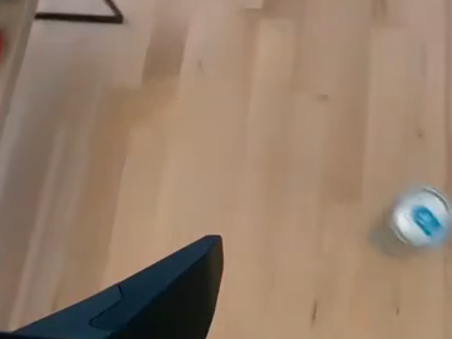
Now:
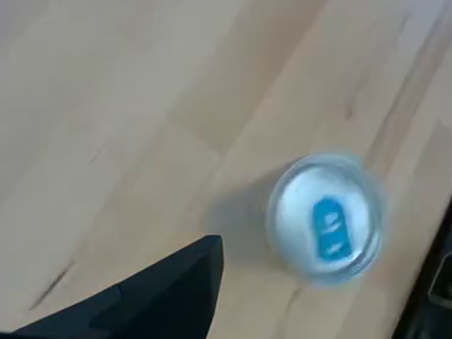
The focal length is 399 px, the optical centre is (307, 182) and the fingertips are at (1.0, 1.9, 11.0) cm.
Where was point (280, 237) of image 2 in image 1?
[407, 237]
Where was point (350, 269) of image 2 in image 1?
[445, 234]
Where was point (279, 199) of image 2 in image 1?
[395, 219]
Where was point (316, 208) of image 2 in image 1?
[413, 214]
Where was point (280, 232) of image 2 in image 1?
[406, 235]
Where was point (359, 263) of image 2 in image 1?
[448, 229]
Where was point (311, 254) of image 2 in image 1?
[426, 237]
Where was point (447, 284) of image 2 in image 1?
out of view
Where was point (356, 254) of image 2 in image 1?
[445, 226]
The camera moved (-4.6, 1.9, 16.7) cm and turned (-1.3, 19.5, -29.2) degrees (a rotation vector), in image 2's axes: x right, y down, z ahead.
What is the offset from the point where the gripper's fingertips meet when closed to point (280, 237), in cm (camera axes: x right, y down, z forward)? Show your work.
Same point in image 1: (407, 237)
Lens distortion: small
Without the rotation = (407, 237) rotated by (1.3, -19.5, 29.2) degrees = (238, 235)
Parallax in x = 238 - 280 = -42 px
Pixels from centre = 238 - 307 = -69 px
Depth = (focal length * move right - pixels from centre * move ahead) / parallax = (399 * (-4.6) - (-69) * 16.7) / (-42) = (-1835.4 - (-1152.3)) / (-42) = -683.1 / (-42) = 16.3 cm
Right of the camera = (x - centre x) * depth / focal length = (280 - 307) * 16.3 / 399 = -1.1 cm
Down from the camera = (y - centre y) * depth / focal length = (237 - 182) * 16.3 / 399 = 2.2 cm
Offset = (right, down, depth) - fingertips = (-1.1, 2.2, 16.3) - (1.0, 1.9, 11.0) = (-2.1, 0.3, 5.3) cm
Is that point where the fingertips would close? no
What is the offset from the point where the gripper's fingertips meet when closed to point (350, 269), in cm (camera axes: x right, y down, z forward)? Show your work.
Same point in image 1: (445, 234)
Lens distortion: small
Without the rotation = (445, 234) rotated by (1.3, -19.5, 29.2) degrees = (271, 248)
Parallax in x = 271 - 350 = -79 px
Pixels from centre = 271 - 307 = -36 px
Depth = (focal length * move right - pixels from centre * move ahead) / parallax = (399 * (-4.6) - (-36) * 16.7) / (-79) = (-1835.4 - (-601.2)) / (-79) = -1234.2 / (-79) = 15.6 cm
Right of the camera = (x - centre x) * depth / focal length = (350 - 307) * 15.6 / 399 = 1.7 cm
Down from the camera = (y - centre y) * depth / focal length = (269 - 182) * 15.6 / 399 = 3.4 cm
Offset = (right, down, depth) - fingertips = (1.7, 3.4, 15.6) - (1.0, 1.9, 11.0) = (0.7, 1.5, 4.6) cm
Is that point where the fingertips would close? no
